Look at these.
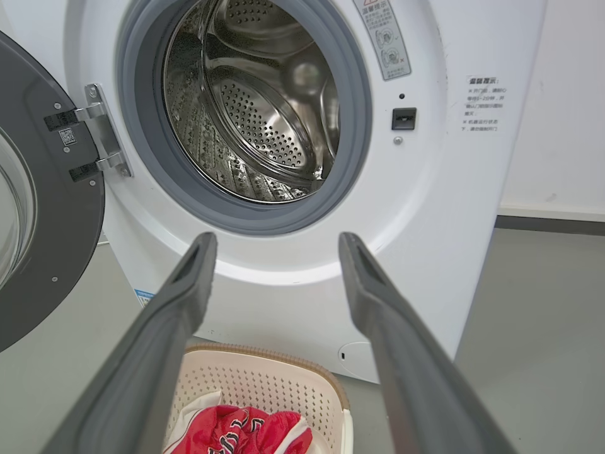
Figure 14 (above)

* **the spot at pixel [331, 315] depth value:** 49.4 cm
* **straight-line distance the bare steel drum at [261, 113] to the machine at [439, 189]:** 54.0 cm
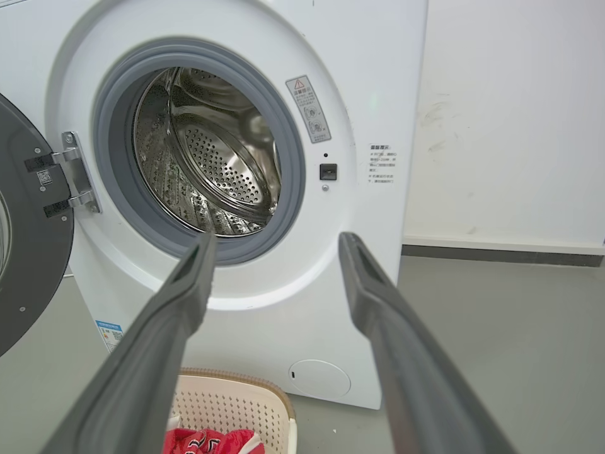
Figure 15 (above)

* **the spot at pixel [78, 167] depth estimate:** 47.7 cm
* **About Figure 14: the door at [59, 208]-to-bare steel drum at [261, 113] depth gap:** 36.1 cm
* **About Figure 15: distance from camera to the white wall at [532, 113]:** 85.3 cm
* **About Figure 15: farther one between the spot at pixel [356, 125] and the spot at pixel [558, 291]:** the spot at pixel [558, 291]
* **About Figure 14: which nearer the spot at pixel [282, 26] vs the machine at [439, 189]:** the machine at [439, 189]
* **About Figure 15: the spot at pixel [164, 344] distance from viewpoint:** 7.0 cm
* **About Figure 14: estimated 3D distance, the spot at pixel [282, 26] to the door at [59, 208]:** 54.1 cm
